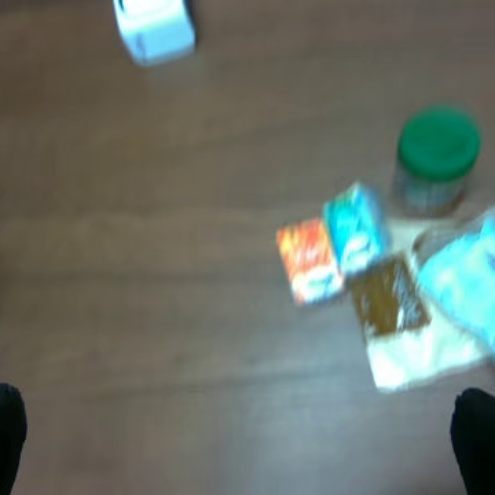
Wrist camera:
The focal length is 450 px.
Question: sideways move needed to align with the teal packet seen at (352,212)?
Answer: 4.0 inches right

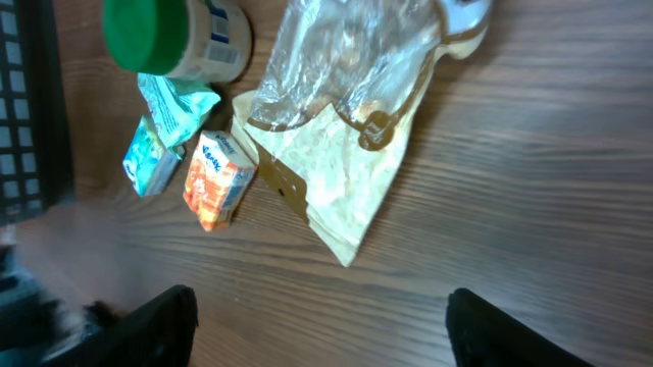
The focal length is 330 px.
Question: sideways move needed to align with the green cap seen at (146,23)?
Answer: 4.4 inches left

